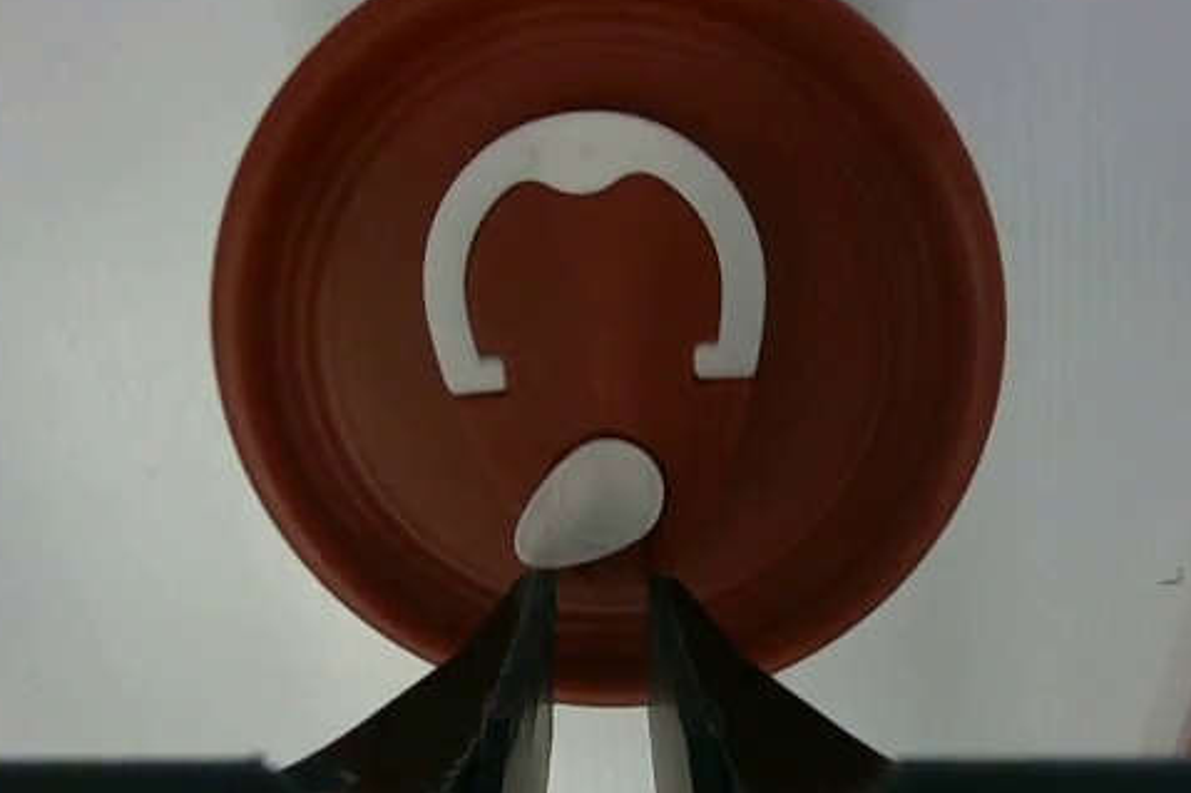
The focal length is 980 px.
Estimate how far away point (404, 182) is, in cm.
15.0
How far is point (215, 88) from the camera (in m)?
0.193
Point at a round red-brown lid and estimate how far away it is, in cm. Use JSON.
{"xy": [816, 471], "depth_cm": 15.6}
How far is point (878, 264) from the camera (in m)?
0.149
